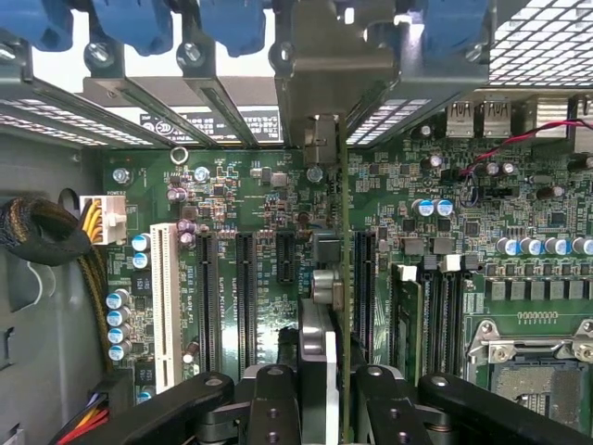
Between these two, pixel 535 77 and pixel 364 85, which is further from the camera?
pixel 535 77

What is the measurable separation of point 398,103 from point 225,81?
0.046m

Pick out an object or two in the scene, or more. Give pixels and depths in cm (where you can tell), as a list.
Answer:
- gpu [344,231]
- motherboard [270,194]: 18.9 cm

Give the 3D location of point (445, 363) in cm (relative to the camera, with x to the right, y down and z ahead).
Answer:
(8.1, 7.4, 19.5)

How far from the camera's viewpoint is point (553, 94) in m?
0.155

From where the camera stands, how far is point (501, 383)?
196mm

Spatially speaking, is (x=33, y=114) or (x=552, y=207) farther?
(x=552, y=207)

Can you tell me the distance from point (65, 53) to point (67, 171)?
0.110 m

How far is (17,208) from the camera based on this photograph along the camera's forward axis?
0.428 feet

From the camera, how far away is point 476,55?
7.8 centimetres

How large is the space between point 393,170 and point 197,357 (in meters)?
0.142

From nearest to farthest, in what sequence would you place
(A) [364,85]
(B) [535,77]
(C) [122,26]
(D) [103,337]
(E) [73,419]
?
(C) [122,26], (A) [364,85], (B) [535,77], (E) [73,419], (D) [103,337]

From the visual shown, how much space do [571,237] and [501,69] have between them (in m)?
0.113

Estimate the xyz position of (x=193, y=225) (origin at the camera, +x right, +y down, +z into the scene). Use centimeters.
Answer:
(-5.2, 0.0, 18.6)

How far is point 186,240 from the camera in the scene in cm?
18.1

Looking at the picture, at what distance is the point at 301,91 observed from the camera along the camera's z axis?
0.313 feet

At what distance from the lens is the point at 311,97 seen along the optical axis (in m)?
0.101

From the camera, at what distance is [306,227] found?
190mm
